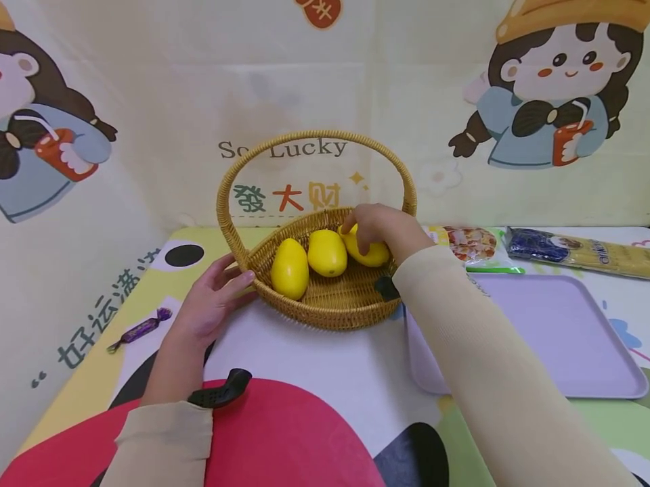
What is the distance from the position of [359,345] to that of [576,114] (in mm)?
529

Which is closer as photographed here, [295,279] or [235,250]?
[235,250]

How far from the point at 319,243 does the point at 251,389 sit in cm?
25.7

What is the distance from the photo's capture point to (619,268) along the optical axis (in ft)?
1.57

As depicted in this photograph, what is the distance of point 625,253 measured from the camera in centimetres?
49.3

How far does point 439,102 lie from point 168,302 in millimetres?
562

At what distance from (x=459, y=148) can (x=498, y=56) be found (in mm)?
154

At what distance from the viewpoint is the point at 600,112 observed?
45.5cm

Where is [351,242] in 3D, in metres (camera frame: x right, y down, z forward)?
(0.046, -0.002, 0.535)

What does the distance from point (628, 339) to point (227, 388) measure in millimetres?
547

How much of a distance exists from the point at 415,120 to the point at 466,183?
163mm

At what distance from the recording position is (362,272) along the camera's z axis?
54.1 centimetres

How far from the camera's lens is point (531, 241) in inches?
21.09

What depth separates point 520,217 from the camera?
0.59 m

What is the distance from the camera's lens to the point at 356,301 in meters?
0.49

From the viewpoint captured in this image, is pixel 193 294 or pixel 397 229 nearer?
pixel 397 229

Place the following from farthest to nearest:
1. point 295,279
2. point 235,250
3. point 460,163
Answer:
1. point 460,163
2. point 295,279
3. point 235,250

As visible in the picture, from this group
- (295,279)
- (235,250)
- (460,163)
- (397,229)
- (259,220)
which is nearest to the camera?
(397,229)

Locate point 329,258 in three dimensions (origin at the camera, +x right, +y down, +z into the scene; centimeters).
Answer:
(0.8, 2.7, 50.5)

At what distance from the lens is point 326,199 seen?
2.021ft

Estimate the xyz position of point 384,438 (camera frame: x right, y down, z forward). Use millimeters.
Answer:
(69, 252, 358)

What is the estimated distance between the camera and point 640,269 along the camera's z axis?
0.47 meters

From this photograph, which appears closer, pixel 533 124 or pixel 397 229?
pixel 397 229
